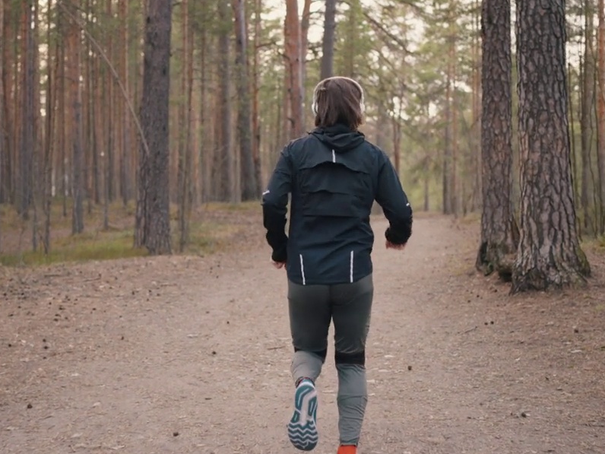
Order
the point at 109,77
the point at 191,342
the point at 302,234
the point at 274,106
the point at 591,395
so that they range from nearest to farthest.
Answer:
the point at 302,234 → the point at 591,395 → the point at 191,342 → the point at 109,77 → the point at 274,106

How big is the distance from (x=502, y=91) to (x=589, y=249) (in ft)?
9.69

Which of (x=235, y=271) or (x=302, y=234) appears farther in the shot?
(x=235, y=271)

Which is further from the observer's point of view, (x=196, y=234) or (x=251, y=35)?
(x=251, y=35)

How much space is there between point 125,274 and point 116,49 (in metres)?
19.4

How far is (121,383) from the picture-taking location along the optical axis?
22.1 feet

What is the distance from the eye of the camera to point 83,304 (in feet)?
32.9

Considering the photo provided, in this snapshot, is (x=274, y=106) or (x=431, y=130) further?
(x=274, y=106)

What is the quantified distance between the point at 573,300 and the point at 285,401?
435 cm

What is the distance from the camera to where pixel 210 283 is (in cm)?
1277

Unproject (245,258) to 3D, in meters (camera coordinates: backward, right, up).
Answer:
(-16.84, -1.29, -0.70)

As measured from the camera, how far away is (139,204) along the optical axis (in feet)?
53.1

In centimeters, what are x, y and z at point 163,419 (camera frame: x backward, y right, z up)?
(-568, -105, -145)

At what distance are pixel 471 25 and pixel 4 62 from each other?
18499mm

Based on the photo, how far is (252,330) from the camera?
29.9ft

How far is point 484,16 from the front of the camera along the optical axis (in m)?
11.9

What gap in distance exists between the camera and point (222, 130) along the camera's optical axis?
34.0m

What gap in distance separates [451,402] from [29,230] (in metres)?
23.1

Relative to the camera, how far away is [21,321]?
8.81 m

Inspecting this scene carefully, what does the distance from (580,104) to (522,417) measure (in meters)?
11.3

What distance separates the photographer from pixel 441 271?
13746 mm

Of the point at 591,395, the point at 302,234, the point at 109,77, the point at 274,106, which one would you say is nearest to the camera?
the point at 302,234

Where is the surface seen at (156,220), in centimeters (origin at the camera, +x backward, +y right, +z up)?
(-1606, -314, 15)
